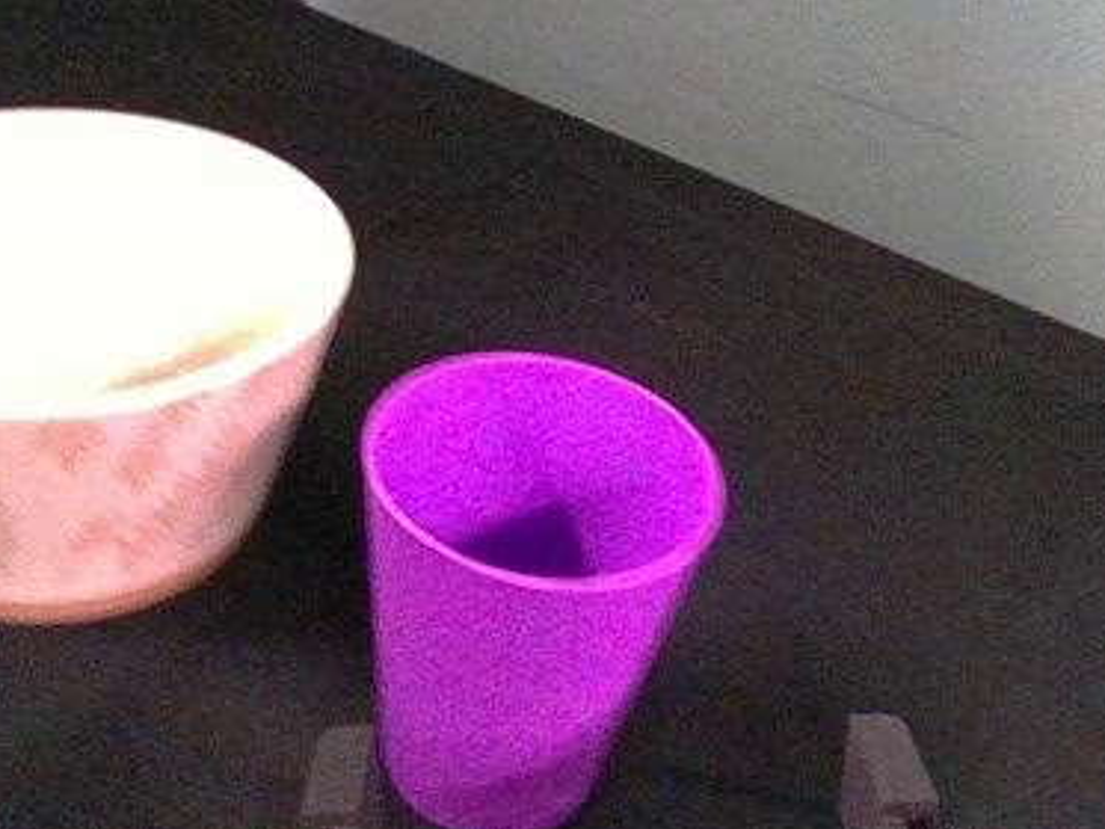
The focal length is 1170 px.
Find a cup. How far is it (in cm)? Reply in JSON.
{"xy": [534, 596], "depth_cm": 18.2}
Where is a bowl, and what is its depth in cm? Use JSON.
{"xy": [28, 356], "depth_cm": 32.0}
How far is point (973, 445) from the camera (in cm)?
38.0
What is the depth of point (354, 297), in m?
0.40
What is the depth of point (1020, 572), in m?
0.33
